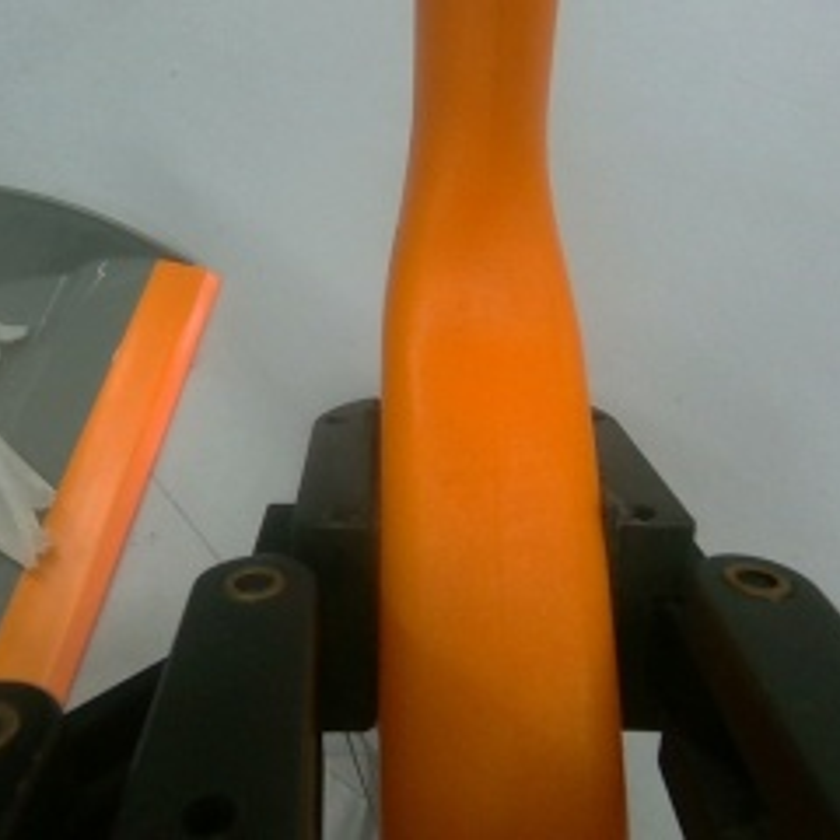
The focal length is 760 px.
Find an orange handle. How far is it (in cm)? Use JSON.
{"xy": [502, 761], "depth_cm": 6.8}
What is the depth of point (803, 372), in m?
0.167
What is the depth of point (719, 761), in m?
0.066
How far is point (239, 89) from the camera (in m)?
0.234
